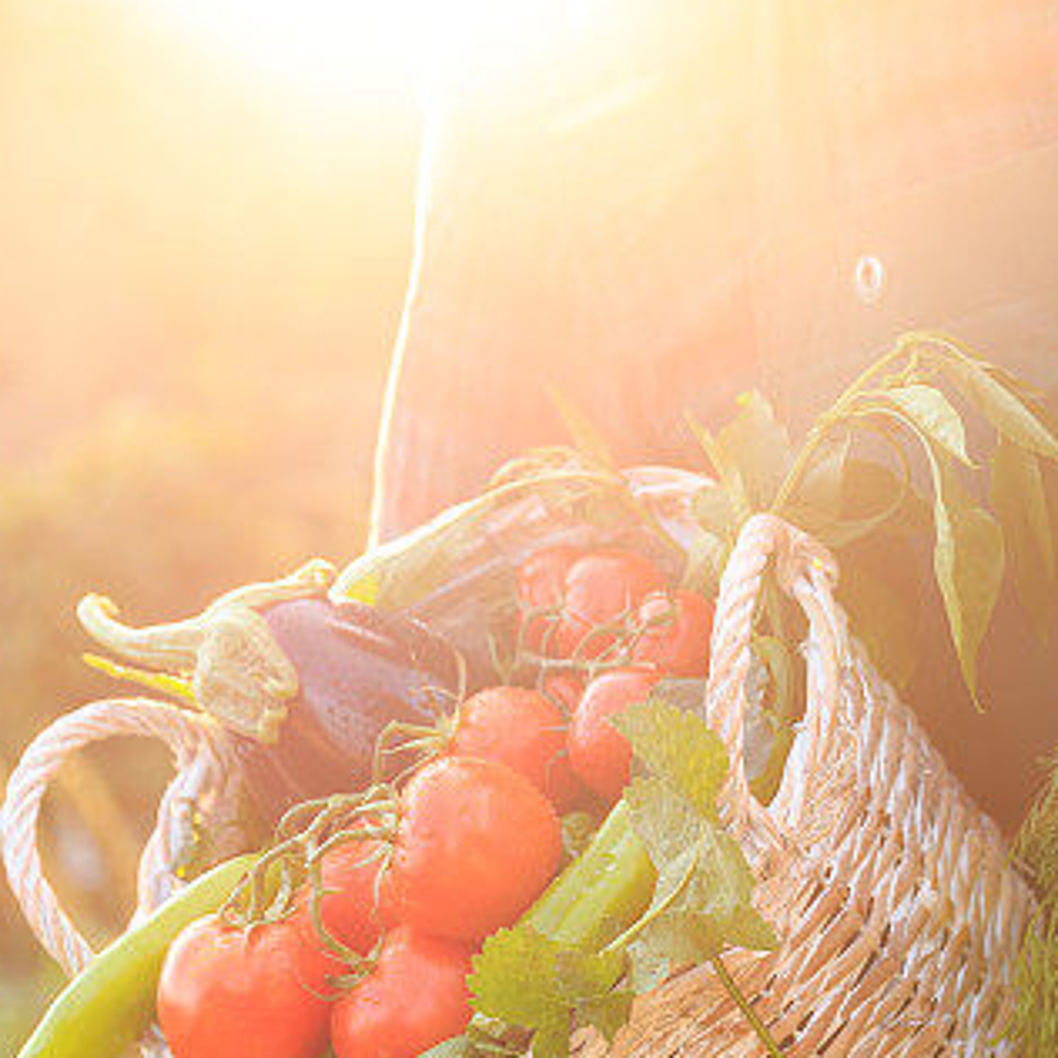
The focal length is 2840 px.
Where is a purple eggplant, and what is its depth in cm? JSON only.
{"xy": [296, 677], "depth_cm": 80.3}
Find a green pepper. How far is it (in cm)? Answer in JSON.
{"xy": [112, 996], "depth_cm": 80.3}
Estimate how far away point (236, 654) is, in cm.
80.7
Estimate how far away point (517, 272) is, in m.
0.908
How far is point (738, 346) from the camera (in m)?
0.882
